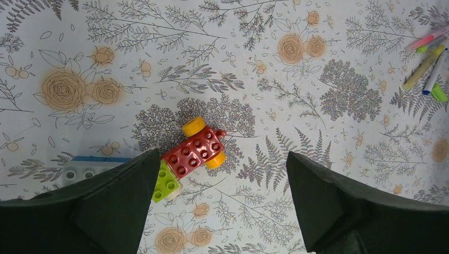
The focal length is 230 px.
Give the along-axis distance from the fingertip plane to the pale yellow pen at x=412, y=81. Give it in centimeters. Format: JSON
=> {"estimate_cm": 21.4}
Could you work out how far sideways the hand needs to shift to line up with the pale yellow pen at x=412, y=81? Give it in centimeters. Format: JSON Use signs: + is left.
=> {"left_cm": -30.6}
